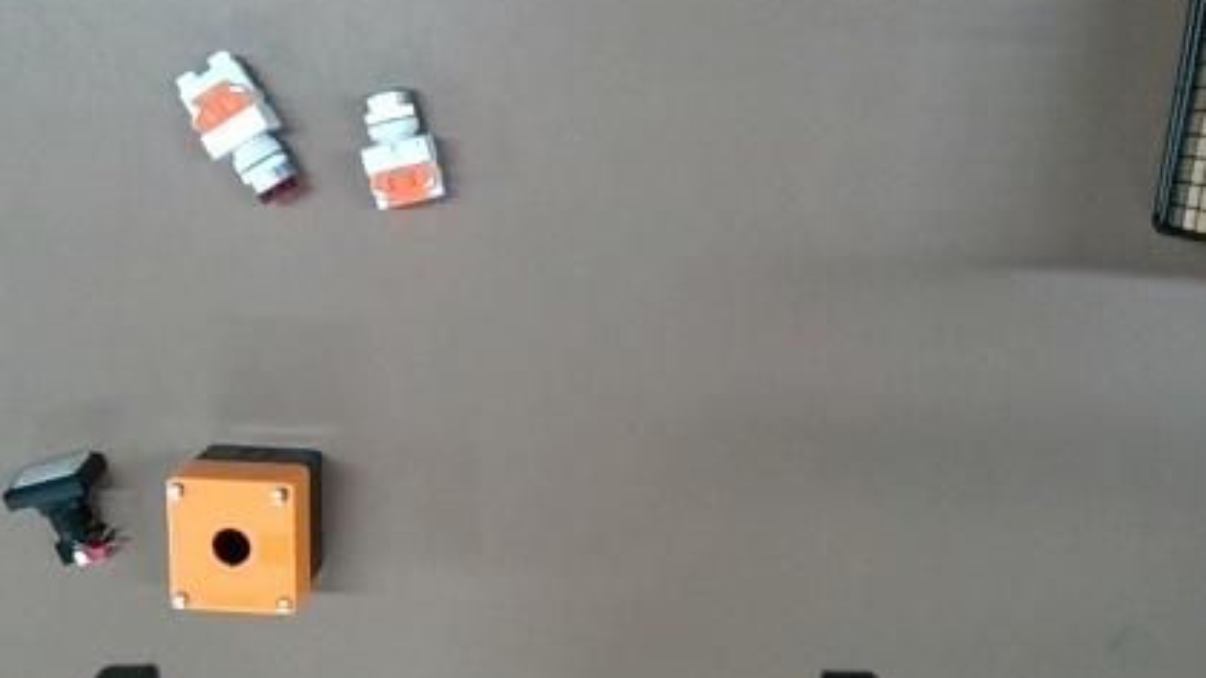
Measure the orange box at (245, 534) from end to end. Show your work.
True size ≈ 9.4 cm
Edges: (245, 446), (245, 610)
Size in the image = 610 - 446 = 164 px
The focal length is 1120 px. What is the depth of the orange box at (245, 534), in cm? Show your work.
Distance = focal length * true size / size in the image = 1120 * 9.4 / 164 = 64.2 cm
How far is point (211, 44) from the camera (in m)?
0.627
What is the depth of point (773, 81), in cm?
61.7
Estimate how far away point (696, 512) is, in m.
0.663
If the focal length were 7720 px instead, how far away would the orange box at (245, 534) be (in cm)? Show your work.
Distance = focal length * true size / size in the image = 7720 * 9.4 / 164 = 442.5 cm
